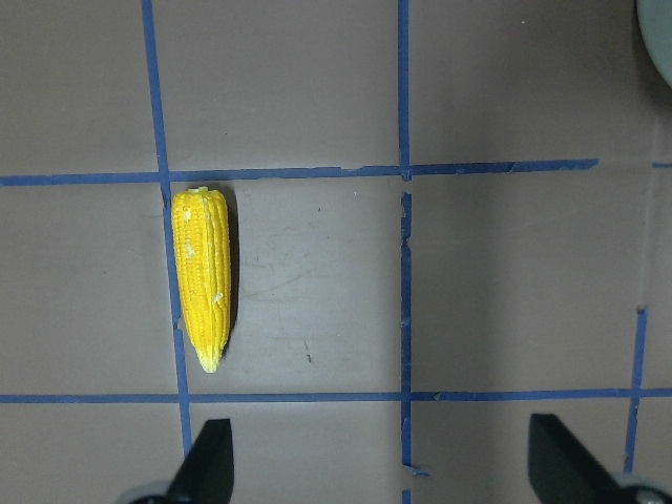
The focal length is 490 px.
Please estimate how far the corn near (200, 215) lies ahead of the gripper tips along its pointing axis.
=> Around 292 millimeters.
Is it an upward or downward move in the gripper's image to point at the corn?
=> Up.
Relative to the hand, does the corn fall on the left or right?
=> Left.
